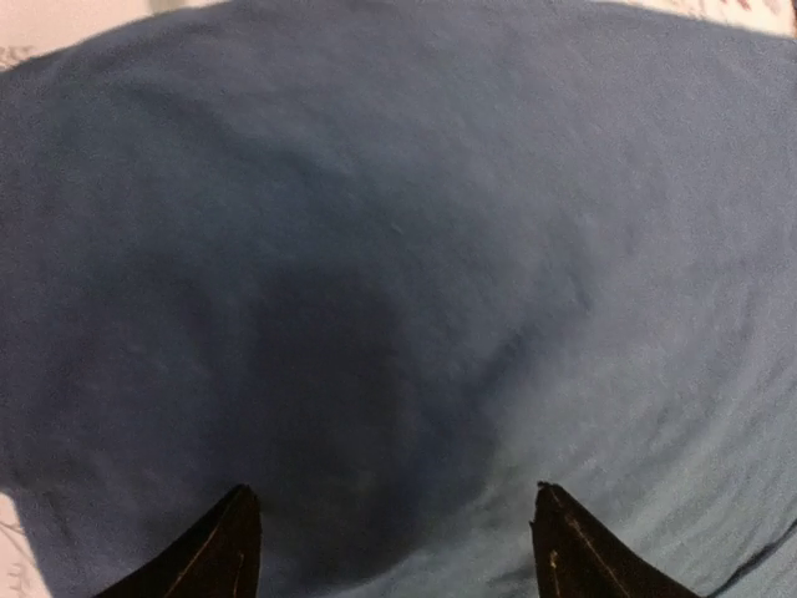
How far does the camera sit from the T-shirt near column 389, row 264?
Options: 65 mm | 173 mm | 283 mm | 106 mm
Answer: 106 mm
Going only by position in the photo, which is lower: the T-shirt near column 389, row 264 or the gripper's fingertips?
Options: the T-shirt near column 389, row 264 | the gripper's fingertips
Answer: the gripper's fingertips
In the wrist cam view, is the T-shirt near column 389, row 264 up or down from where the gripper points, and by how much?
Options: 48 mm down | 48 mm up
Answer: 48 mm up
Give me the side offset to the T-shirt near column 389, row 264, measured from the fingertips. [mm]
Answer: 2 mm to the left
